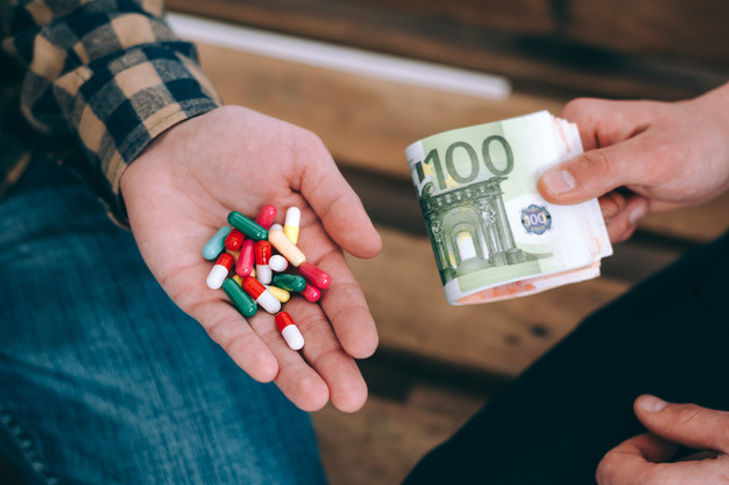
the pile of pill located at (263,267) → the rolled euro banknote located at (504,210) length	129 millimeters
camera-to-pile of pill distance	396 millimeters
the rolled euro banknote located at (504,210) observed depth	413 millimeters
